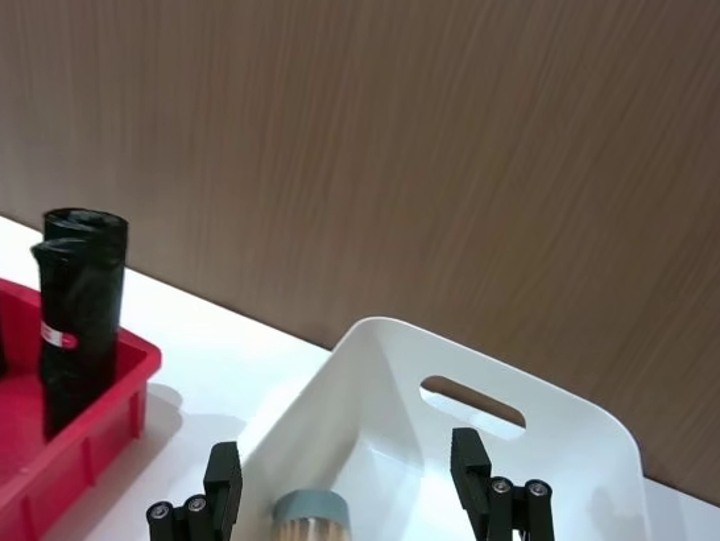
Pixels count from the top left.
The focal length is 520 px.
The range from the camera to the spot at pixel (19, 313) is 0.37 meters.
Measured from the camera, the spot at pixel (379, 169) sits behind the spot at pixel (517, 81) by 0.06 meters.
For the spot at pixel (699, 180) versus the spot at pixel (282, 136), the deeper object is the spot at pixel (282, 136).
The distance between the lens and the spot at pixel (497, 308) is 0.45 meters.
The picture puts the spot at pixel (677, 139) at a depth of 0.36 meters.
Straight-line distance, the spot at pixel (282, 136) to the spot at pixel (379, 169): 0.09 meters.
